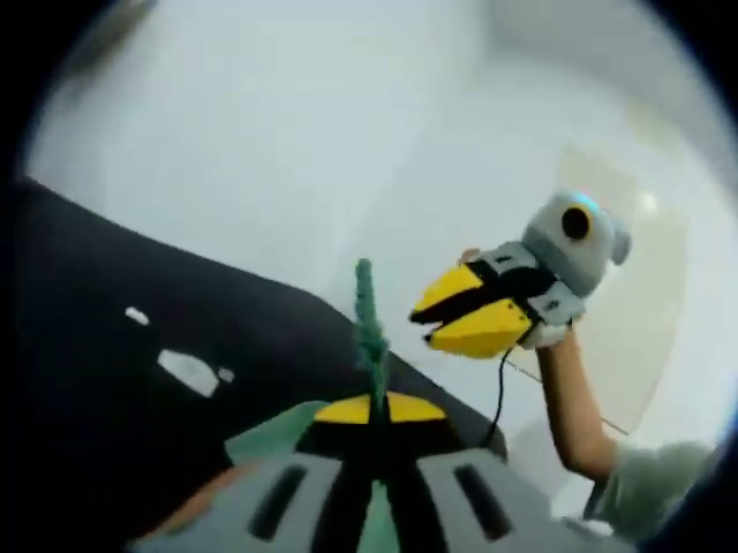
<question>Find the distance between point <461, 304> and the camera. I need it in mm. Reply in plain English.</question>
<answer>The camera sees point <461, 304> at a depth of 124 mm.</answer>
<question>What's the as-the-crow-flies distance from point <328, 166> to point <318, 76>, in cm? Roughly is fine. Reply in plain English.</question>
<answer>The straight-line distance between point <328, 166> and point <318, 76> is 25 cm.</answer>
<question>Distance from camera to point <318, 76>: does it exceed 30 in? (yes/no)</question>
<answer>No</answer>
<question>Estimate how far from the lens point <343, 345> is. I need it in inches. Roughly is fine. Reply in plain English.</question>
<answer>Point <343, 345> is at a depth of 19 in.</answer>
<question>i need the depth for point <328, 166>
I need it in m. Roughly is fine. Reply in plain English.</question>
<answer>The depth of point <328, 166> is 0.58 m.</answer>
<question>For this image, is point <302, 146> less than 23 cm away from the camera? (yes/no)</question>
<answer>No</answer>
